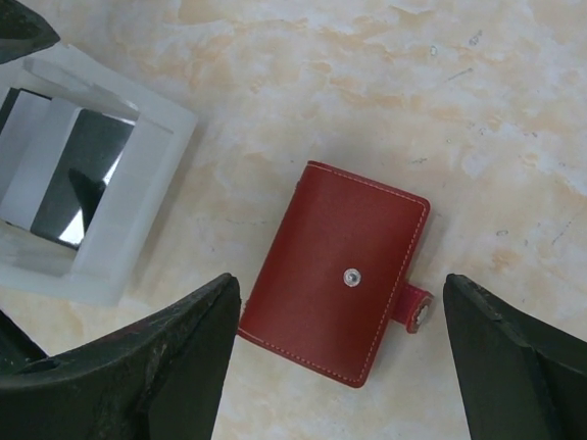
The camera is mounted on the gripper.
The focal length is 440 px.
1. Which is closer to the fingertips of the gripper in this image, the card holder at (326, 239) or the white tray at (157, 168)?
the card holder
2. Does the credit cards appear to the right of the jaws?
no
